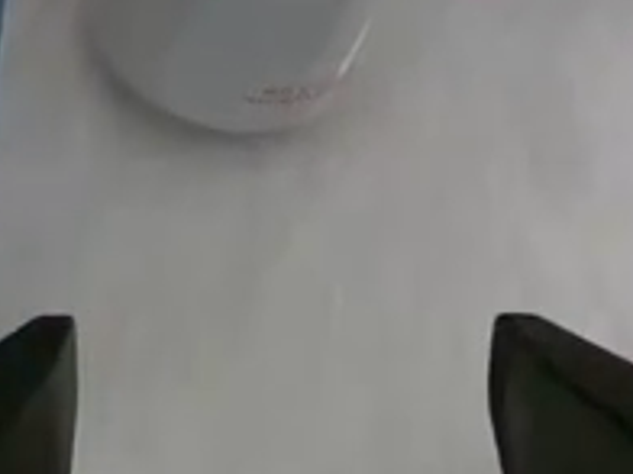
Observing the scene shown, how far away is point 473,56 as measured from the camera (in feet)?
0.871

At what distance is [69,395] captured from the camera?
0.309 ft

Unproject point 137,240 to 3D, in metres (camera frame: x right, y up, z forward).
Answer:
(-0.037, -0.001, 0.210)

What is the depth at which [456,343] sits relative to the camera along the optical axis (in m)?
0.225

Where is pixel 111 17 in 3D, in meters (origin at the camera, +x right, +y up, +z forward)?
(-0.042, 0.044, 0.206)

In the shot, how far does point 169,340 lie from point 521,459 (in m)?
0.113

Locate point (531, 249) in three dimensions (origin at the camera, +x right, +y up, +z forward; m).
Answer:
(0.047, -0.003, 0.243)

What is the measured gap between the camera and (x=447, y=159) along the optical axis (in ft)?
0.812

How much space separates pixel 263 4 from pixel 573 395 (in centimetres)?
11.3

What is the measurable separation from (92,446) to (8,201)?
0.171ft

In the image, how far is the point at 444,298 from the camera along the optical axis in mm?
229

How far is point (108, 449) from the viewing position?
0.188m

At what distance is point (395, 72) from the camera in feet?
0.835

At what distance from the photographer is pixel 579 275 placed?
24.5 centimetres

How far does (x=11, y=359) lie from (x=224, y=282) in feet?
0.401

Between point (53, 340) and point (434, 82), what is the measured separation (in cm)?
17.6

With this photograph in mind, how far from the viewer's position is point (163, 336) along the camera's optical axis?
203 millimetres
